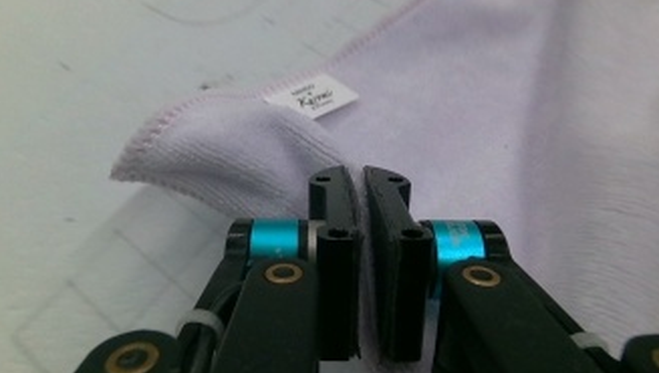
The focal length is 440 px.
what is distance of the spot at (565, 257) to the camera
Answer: 11.2cm
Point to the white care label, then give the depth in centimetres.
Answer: (313, 99), 15.2cm
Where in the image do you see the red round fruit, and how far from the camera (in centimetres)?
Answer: not in the image
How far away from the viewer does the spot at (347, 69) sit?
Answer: 16.4cm
